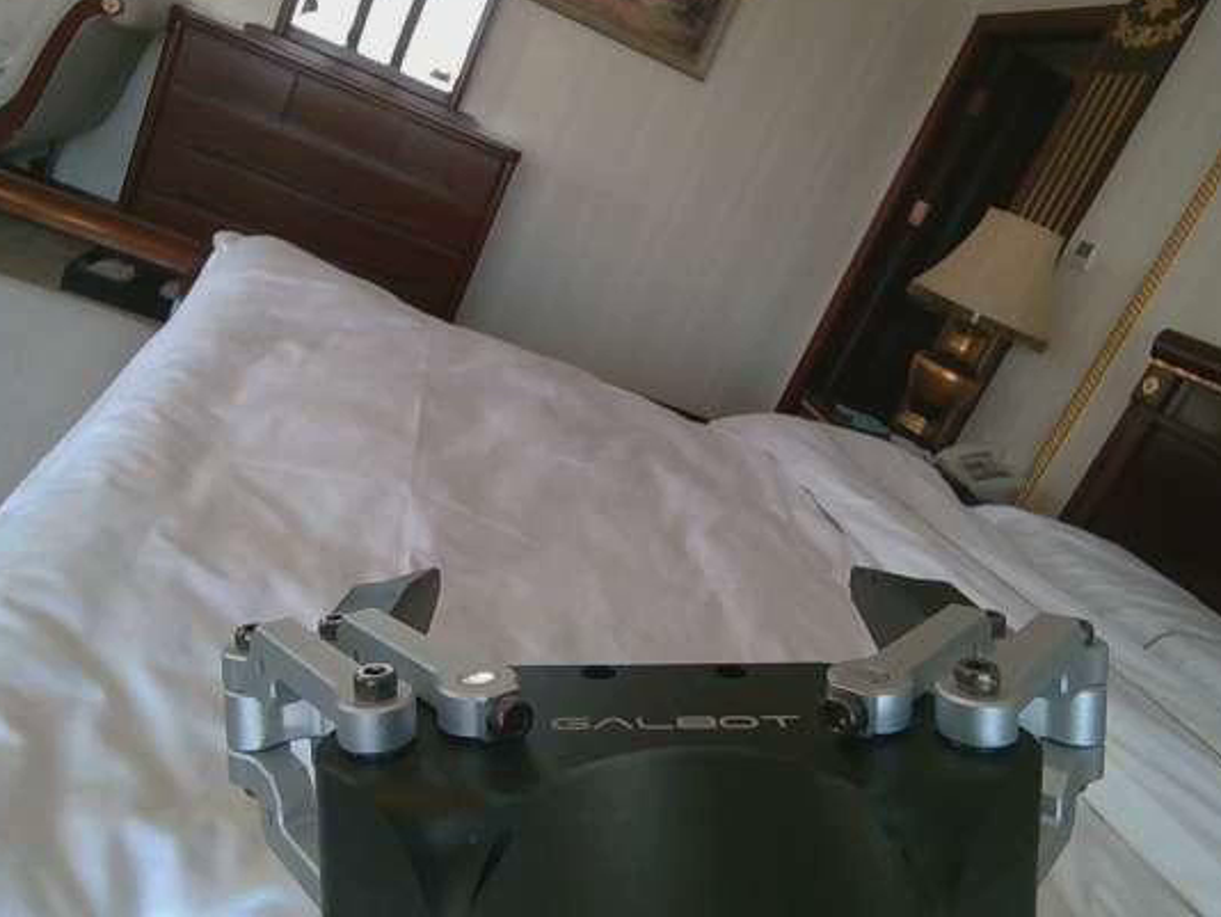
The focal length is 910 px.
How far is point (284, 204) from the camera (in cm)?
293.2
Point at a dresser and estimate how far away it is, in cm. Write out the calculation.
Position in the image: (266, 138)
Edges: (148, 107), (491, 218)
Span in the image = sqrt((491 - 148)^2 + (218 - 107)^2) = 361 px
Real span ≈ 111.2 cm
Distance = focal length * real span / span in the image = 910 * 111.2 / 361 = 280.3 cm
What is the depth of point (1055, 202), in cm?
281.8
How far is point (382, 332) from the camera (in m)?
1.412
